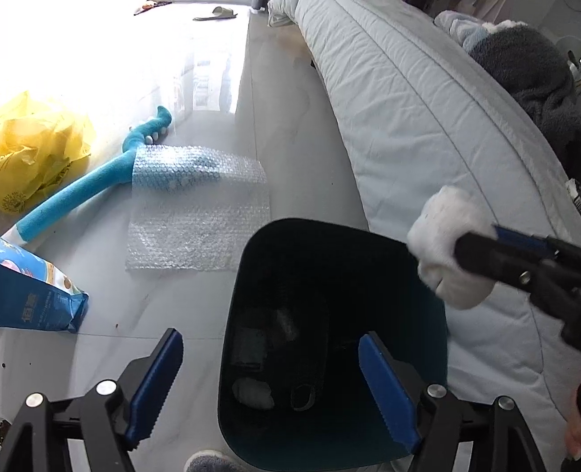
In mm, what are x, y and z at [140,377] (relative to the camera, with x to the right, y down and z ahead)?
(-50, 47, 73)

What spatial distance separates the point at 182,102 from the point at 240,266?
69.6cm

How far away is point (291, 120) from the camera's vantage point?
0.763 metres

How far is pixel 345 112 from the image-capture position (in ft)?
1.551

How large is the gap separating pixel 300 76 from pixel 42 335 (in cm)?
111.1

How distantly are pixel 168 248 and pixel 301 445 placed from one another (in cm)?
41.6

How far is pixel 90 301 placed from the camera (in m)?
0.396

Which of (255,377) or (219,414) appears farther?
(255,377)

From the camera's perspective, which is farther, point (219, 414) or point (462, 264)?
point (219, 414)

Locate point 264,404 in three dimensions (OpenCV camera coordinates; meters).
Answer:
(-0.037, 0.264, 0.371)

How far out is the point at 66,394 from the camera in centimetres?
30.0

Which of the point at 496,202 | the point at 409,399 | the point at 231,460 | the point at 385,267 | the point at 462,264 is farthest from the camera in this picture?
the point at 231,460

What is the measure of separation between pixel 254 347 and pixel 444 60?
1.773 feet

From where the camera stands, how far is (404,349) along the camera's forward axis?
0.962ft

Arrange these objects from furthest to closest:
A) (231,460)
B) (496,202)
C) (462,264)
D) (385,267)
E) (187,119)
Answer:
(187,119) → (231,460) → (385,267) → (496,202) → (462,264)

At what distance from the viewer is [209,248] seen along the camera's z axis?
51.4 centimetres

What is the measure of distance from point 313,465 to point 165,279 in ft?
1.330

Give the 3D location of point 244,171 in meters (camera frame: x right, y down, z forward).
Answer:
(-0.102, -0.149, 0.606)

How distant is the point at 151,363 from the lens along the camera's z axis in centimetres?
8.2

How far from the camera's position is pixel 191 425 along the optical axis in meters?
0.356

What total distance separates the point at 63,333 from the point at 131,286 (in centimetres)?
17.4

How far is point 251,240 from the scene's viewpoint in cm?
22.8
